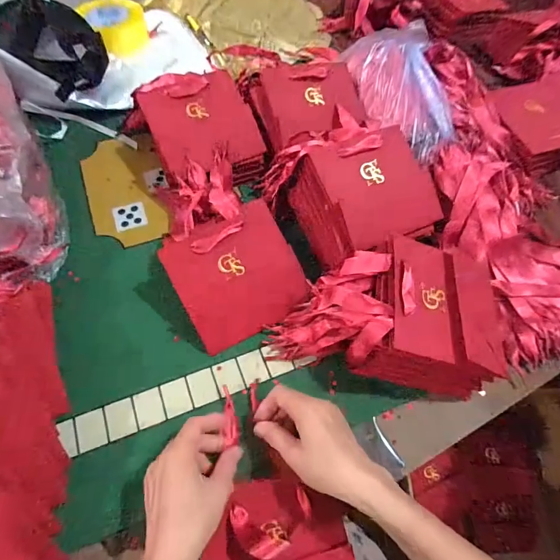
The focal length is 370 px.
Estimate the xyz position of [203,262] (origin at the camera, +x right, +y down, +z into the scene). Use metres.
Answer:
(-0.089, -0.021, 0.438)

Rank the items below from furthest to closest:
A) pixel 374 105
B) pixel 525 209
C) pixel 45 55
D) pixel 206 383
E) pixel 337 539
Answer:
pixel 45 55 > pixel 374 105 > pixel 525 209 > pixel 206 383 > pixel 337 539

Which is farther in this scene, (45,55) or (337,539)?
(45,55)

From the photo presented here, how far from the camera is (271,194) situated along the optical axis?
54.4 centimetres

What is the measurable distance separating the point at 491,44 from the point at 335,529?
0.92 m

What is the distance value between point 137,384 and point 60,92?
468 mm

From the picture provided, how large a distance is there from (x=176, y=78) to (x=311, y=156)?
24.8 cm

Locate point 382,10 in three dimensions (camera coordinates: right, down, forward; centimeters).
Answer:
(21.3, -55.7, 77.3)

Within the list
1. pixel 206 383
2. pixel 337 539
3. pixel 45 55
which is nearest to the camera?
pixel 337 539

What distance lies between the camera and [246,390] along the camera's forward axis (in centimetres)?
43.0

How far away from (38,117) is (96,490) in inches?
21.95

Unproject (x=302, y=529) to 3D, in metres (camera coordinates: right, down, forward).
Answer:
(0.022, 0.243, 0.360)

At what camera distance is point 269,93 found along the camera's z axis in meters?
0.54

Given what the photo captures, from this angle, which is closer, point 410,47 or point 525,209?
point 525,209

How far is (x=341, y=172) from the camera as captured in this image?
1.541 ft

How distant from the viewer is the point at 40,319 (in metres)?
0.43

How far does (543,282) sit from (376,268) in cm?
24.7

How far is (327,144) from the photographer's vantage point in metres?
0.48

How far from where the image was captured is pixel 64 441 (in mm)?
393

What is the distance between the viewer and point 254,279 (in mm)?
461

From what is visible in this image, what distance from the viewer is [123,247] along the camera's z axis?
0.52m

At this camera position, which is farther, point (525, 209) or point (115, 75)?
point (115, 75)

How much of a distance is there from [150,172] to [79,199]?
11.2cm
